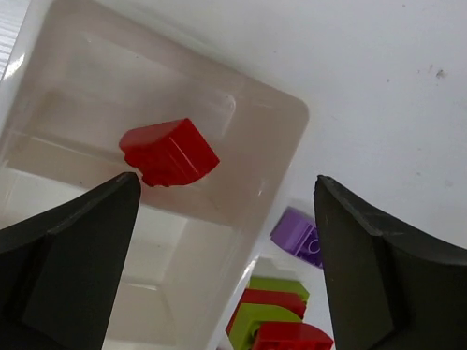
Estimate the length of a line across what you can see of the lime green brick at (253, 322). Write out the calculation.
Actual size: about 4.5 cm
Edge pixels: (229, 337), (280, 307)
Size in the image = sqrt((280 - 229)^2 + (337 - 307)^2) = 59 px
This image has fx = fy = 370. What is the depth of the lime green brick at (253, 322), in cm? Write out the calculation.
Distance = focal length * actual size / size in the image = 370 * 4.5 / 59 = 28.2 cm
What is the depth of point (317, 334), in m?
0.271
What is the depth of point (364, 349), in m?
0.087
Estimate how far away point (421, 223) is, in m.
0.386
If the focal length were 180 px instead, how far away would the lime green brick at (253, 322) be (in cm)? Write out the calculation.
Distance = focal length * actual size / size in the image = 180 * 4.5 / 59 = 13.7 cm
